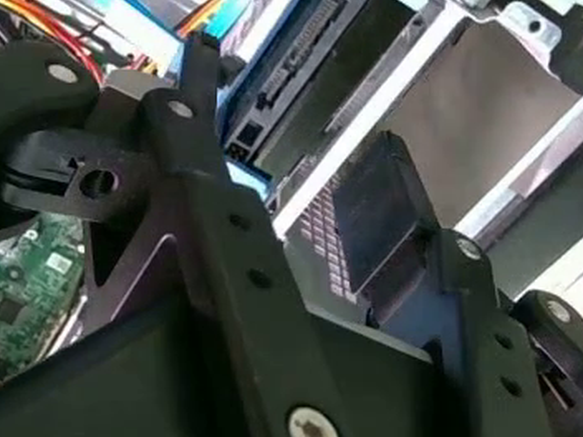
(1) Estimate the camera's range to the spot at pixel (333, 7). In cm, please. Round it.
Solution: From where the picture was taken, the spot at pixel (333, 7) is about 17 cm away.
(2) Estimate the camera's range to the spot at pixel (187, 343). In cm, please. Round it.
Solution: From where the picture was taken, the spot at pixel (187, 343) is about 8 cm away.
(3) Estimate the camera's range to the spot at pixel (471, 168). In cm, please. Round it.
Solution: From where the picture was taken, the spot at pixel (471, 168) is about 25 cm away.
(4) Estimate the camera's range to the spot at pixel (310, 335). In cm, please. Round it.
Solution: From where the picture was taken, the spot at pixel (310, 335) is about 8 cm away.
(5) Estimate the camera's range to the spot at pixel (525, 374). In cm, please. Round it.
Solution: From where the picture was taken, the spot at pixel (525, 374) is about 10 cm away.
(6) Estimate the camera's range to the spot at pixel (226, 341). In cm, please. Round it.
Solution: From where the picture was taken, the spot at pixel (226, 341) is about 7 cm away.
